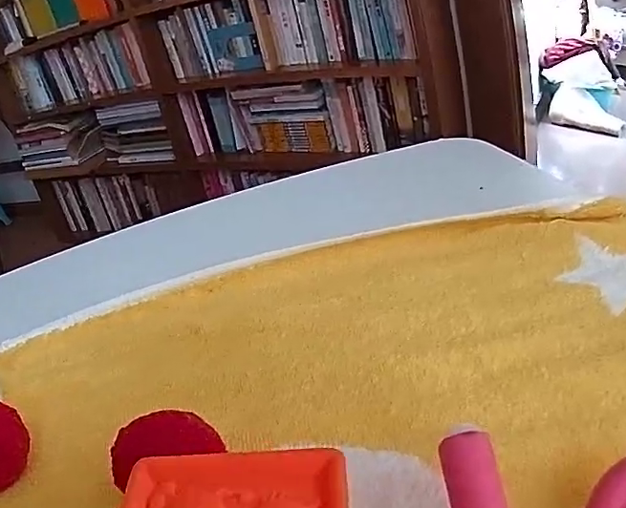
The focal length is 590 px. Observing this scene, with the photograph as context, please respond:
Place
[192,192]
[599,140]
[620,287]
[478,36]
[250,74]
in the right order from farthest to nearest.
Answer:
[599,140]
[192,192]
[250,74]
[478,36]
[620,287]

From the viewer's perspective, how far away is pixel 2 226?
102.84 inches

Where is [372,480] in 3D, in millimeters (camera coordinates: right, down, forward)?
(21, 73, 183)

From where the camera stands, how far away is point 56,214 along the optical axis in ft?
7.450

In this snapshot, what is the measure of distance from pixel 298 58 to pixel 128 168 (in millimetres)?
738

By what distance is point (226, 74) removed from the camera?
1.585 m

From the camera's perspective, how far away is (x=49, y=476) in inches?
8.20

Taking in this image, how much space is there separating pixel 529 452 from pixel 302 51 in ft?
4.655

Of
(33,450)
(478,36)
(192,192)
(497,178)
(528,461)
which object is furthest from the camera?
(192,192)

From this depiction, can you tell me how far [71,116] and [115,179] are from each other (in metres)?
0.287

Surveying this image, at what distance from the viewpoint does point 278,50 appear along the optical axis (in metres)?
1.497

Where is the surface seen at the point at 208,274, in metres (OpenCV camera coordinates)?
(-0.058, 0.011, 0.324)

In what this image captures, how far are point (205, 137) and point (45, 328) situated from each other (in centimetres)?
150.3

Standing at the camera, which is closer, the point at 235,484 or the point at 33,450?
the point at 235,484

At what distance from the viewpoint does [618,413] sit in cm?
19.1

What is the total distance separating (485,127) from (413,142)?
21.7 centimetres

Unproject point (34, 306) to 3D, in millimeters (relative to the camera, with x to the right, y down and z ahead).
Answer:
(-192, 30, 376)

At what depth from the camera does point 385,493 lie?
0.583 feet

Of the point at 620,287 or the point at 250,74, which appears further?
the point at 250,74

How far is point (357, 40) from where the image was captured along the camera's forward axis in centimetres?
139.0

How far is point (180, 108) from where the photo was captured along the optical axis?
1.711 meters

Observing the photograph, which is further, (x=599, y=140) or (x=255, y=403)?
(x=599, y=140)

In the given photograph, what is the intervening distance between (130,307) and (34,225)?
98.67 inches
